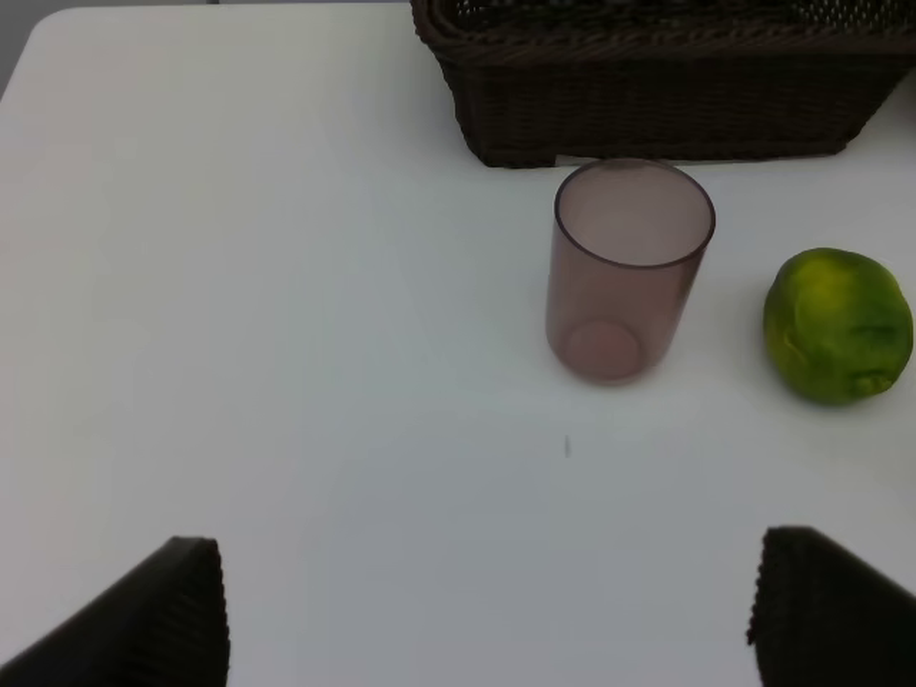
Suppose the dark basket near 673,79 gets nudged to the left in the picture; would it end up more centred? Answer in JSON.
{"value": "yes"}

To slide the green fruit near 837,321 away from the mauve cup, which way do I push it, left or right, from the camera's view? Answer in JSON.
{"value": "right"}

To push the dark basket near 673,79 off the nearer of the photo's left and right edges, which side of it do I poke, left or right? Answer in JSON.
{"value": "left"}

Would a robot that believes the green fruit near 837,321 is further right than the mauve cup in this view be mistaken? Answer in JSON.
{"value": "no"}

